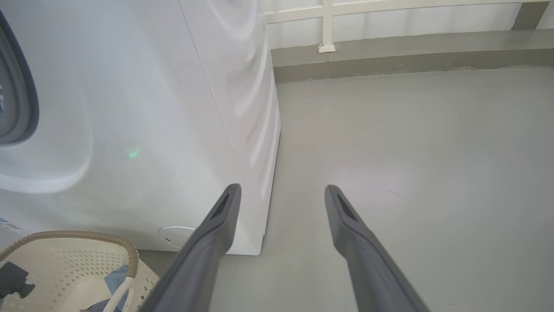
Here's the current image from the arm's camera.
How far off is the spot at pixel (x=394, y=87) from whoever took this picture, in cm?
74.7 centimetres.
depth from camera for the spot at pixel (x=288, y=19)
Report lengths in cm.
85.0 centimetres.
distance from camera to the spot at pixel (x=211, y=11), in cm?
21.0 centimetres.
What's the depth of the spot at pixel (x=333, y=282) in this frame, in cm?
35.2 centimetres.
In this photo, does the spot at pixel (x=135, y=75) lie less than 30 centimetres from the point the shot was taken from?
Yes.
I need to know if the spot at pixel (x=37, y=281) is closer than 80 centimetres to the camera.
Yes.
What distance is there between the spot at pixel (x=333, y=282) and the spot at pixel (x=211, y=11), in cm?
40.2 centimetres.
